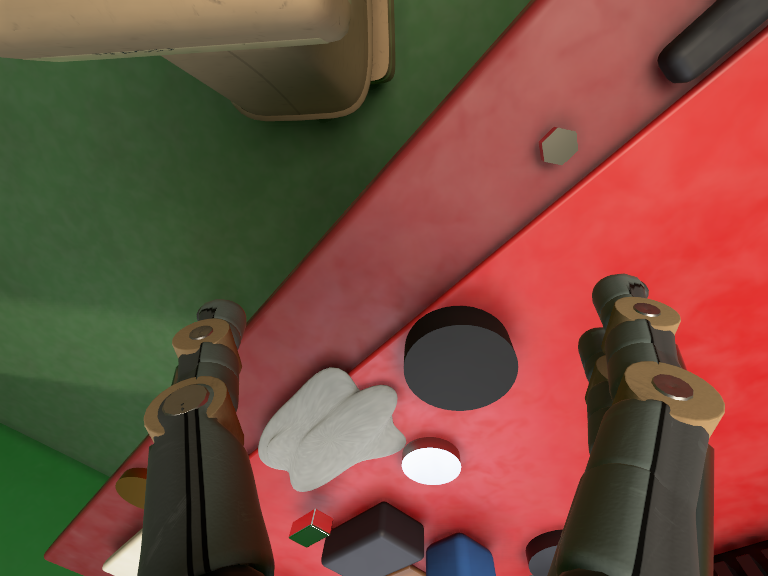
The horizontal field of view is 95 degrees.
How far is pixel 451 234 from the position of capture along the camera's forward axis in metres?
0.296

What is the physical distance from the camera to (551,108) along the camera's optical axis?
24.5 centimetres

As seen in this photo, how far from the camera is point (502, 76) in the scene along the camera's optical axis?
9.40 inches

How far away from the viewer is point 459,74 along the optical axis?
84.9cm

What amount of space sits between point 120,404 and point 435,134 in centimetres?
187.0

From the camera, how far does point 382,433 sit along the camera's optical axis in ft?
1.308

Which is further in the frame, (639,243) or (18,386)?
(18,386)

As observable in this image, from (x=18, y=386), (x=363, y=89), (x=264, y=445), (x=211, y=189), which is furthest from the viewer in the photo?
(x=18, y=386)

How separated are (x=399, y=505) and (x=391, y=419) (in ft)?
0.551

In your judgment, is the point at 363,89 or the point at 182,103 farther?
the point at 182,103

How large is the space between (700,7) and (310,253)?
1.032 feet

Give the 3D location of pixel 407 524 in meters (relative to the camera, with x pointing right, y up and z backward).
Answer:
(0.031, -0.312, -0.465)

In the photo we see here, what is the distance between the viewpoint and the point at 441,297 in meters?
0.315

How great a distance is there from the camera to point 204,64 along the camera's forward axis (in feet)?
1.544

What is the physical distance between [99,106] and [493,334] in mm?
1210

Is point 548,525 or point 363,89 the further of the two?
point 363,89

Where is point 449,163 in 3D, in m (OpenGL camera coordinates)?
(0.050, 0.095, -0.269)

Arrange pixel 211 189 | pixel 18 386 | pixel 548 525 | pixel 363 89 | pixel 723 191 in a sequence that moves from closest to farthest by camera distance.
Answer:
1. pixel 723 191
2. pixel 548 525
3. pixel 363 89
4. pixel 211 189
5. pixel 18 386

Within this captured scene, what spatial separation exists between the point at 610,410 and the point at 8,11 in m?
0.354

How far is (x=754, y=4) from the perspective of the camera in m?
0.194

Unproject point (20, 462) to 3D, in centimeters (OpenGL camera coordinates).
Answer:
(-170.7, -81.9, -165.3)

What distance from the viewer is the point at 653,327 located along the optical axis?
0.081 metres

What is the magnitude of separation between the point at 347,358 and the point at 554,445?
250 mm
